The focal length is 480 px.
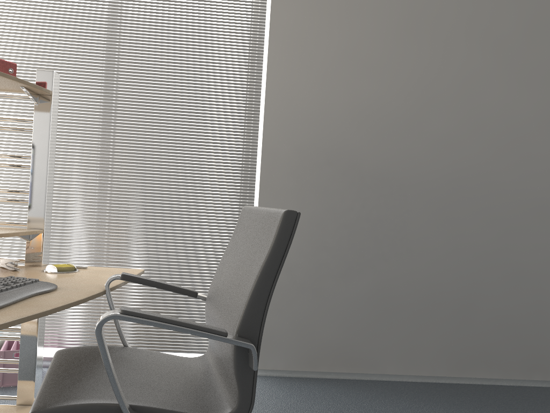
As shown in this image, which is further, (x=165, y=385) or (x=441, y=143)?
(x=441, y=143)

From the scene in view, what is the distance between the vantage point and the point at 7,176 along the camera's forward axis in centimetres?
291

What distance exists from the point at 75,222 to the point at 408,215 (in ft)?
6.82

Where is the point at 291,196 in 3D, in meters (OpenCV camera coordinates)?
(0.10, -0.06, 2.96)

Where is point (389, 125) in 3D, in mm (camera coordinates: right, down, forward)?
(722, -512, 2997)

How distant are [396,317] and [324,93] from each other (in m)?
1.48

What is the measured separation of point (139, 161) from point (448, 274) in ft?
6.80

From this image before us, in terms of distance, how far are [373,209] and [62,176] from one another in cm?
194

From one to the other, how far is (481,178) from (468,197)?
144 millimetres

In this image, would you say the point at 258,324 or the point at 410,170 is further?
the point at 410,170

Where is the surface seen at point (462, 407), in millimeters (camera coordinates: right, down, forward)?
(1038, 1113, 2642)

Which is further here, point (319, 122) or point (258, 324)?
point (319, 122)

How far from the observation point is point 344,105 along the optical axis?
2975 millimetres

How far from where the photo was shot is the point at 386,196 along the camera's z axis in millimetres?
3000

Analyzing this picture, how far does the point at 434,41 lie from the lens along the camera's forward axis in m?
3.01

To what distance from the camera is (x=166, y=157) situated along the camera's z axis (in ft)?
9.76

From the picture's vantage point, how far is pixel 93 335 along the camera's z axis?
2952 mm

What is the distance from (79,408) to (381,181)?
89.2 inches

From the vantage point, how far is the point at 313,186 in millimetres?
2968

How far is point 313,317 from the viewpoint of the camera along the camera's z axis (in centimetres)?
298

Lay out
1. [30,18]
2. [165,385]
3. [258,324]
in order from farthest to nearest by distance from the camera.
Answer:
[30,18]
[165,385]
[258,324]

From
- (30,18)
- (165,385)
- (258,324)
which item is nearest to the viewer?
(258,324)

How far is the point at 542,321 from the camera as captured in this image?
10.1ft
